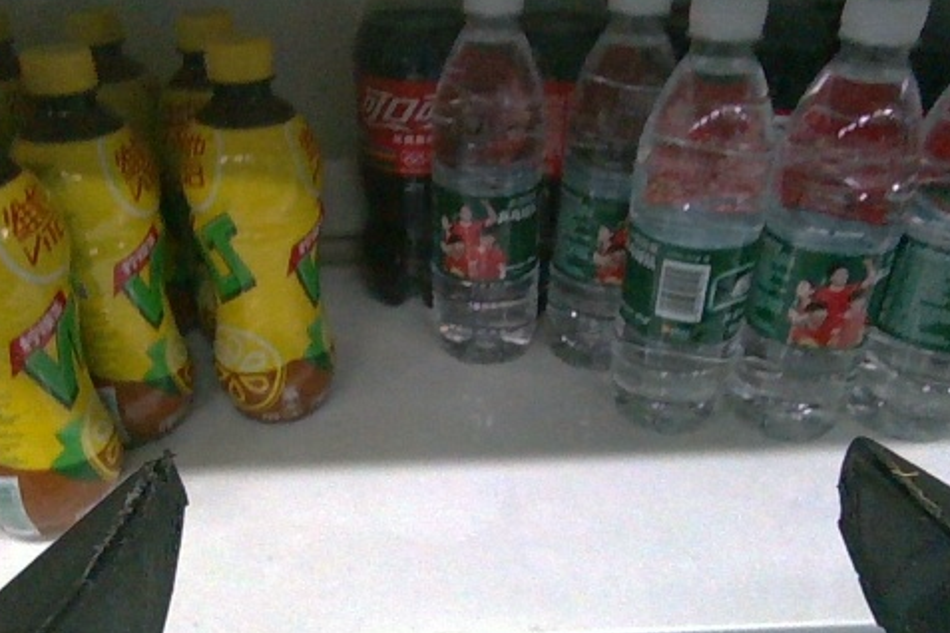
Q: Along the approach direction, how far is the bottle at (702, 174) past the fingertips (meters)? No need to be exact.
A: It's 0.27 meters.
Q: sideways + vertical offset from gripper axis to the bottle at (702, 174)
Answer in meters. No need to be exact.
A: Shift 0.11 meters right and 0.06 meters down.
